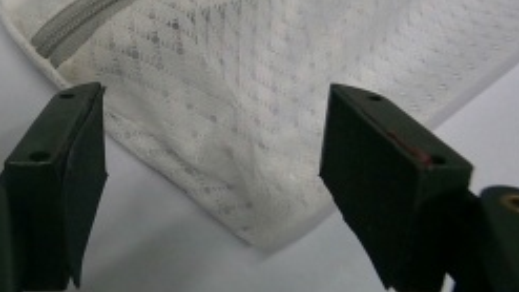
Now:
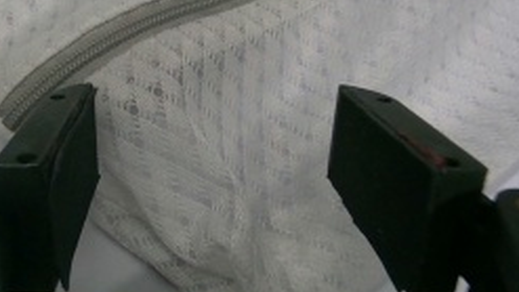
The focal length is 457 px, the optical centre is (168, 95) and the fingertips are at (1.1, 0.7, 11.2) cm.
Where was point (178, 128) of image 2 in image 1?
[193, 54]
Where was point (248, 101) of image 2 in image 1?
[244, 46]
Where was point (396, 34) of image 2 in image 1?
[361, 1]
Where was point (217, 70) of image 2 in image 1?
[220, 18]
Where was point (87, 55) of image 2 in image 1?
out of view
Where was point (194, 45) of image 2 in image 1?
out of view
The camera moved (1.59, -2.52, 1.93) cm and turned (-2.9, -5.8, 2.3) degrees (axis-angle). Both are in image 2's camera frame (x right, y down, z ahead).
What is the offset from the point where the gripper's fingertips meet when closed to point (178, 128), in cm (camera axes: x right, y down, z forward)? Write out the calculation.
Match in image 1: (193, 54)
Lens distortion: small
Without the rotation = (193, 54) rotated by (2.9, 5.8, -2.3) degrees = (238, 28)
Disparity in y = 28 - 128 = -100 px
Pixels from centre = 28 - 95 = -67 px
Depth = (focal length * move down - pixels from centre * move ahead) / disparity = (457 * (-2.52) - (-67) * 1.93) / (-100) = (-1151.64 - (-129.31)) / (-100) = -1022.33 / (-100) = 10.2 cm
Right of the camera = (x - centre x) * depth / focal length = (178 - 168) * 10.2 / 457 = 0.2 cm
Down from the camera = (y - centre y) * depth / focal length = (128 - 95) * 10.2 / 457 = 0.7 cm
Offset = (right, down, depth) - fingertips = (0.2, 0.7, 10.2) - (1.1, 0.7, 11.2) = (-0.9, 0.0, -1.0) cm
Between the fingers? yes
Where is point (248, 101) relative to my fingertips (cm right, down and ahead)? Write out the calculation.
Match in image 1: (244, 46)
Lens distortion: small
Without the rotation = (244, 46) rotated by (2.9, 5.8, -2.3) degrees = (291, 17)
Disparity in y = 17 - 101 = -84 px
Pixels from centre = 17 - 95 = -78 px
Depth = (focal length * move down - pixels from centre * move ahead) / disparity = (457 * (-2.52) - (-78) * 1.93) / (-84) = (-1151.64 - (-150.54)) / (-84) = -1001.1 / (-84) = 11.9 cm
Right of the camera = (x - centre x) * depth / focal length = (248 - 168) * 11.9 / 457 = 2.1 cm
Down from the camera = (y - centre y) * depth / focal length = (101 - 95) * 11.9 / 457 = 0.2 cm
Offset = (right, down, depth) - fingertips = (2.1, 0.2, 11.9) - (1.1, 0.7, 11.2) = (1.0, -0.5, 0.7) cm
Between the fingers? maybe
